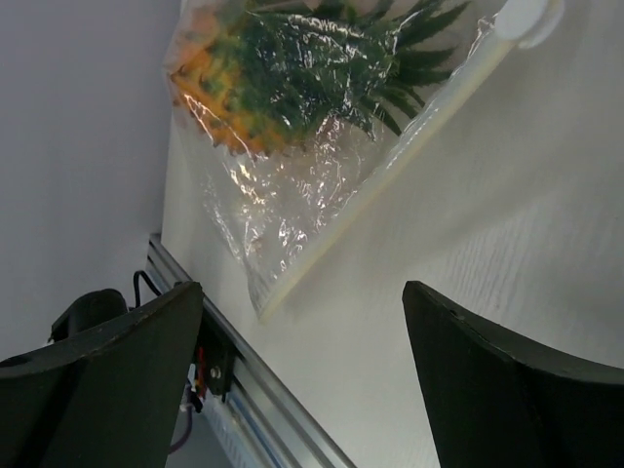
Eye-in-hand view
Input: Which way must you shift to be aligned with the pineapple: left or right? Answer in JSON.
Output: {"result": "left"}
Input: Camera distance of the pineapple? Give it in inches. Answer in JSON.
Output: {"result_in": 7.7}
